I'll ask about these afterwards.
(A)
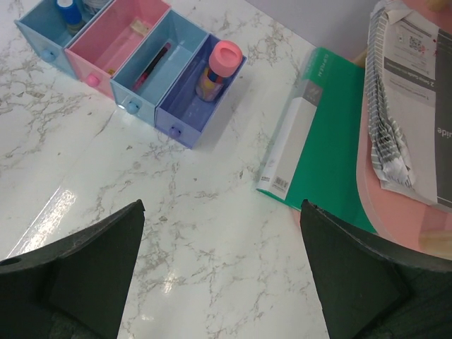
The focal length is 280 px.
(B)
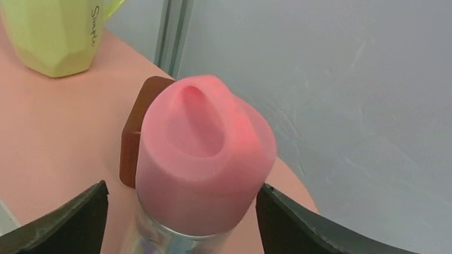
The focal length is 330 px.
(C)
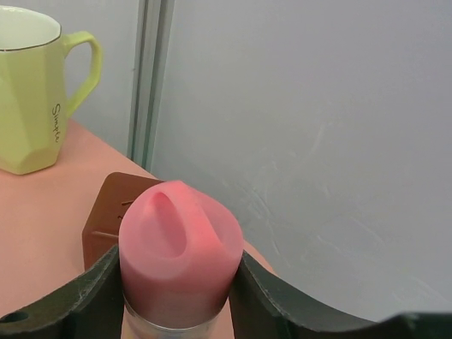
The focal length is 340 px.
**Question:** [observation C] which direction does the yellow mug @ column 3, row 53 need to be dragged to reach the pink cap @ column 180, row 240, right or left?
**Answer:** right

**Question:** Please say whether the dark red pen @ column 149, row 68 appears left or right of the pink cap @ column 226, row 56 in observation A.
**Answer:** left

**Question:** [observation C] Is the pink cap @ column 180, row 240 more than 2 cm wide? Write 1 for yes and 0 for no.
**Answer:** 1

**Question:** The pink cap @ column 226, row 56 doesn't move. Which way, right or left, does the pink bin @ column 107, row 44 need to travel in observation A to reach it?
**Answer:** right

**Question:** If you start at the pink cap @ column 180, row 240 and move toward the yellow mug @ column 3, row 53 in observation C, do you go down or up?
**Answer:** up

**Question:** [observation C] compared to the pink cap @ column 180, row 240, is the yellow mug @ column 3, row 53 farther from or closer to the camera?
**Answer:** farther

